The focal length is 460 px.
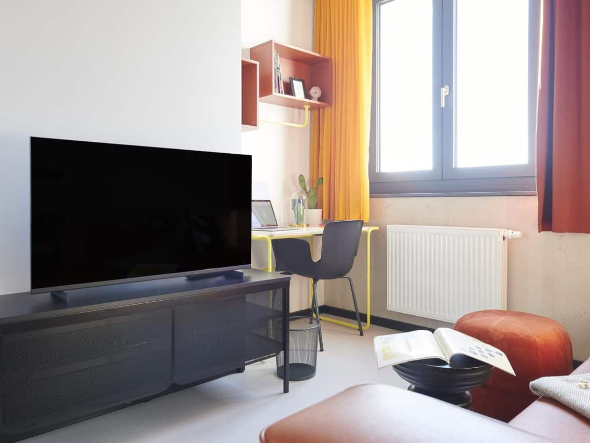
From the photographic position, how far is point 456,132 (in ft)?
9.73

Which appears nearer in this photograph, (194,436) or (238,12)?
(194,436)

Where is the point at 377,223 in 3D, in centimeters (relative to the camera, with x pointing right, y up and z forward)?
(61, -1, 335)

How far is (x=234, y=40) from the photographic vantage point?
8.19 feet

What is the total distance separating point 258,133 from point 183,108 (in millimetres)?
1026

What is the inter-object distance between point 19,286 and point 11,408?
0.54 meters

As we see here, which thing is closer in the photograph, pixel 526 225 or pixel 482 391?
pixel 482 391

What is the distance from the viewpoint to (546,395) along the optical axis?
1.09m

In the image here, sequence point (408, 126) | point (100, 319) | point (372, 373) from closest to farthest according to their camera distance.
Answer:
1. point (100, 319)
2. point (372, 373)
3. point (408, 126)

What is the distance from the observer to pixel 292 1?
350cm

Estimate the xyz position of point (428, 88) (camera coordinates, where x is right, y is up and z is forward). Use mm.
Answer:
(916, 915, 3113)

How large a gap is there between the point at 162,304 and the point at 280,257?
1284 millimetres

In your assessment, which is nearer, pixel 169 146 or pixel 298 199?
pixel 169 146

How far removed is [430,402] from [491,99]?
8.19 feet

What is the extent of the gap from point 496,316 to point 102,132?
6.30 feet

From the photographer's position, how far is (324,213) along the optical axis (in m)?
3.54

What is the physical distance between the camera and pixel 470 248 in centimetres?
269

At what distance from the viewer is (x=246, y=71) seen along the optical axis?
9.47 feet

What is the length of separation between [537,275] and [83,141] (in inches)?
94.4

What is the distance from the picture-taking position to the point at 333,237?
284 cm

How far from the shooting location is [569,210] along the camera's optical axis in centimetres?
233

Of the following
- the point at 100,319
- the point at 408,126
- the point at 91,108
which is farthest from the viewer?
the point at 408,126

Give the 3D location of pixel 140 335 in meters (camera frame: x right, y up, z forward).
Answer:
(-0.59, -0.43, 1.74)
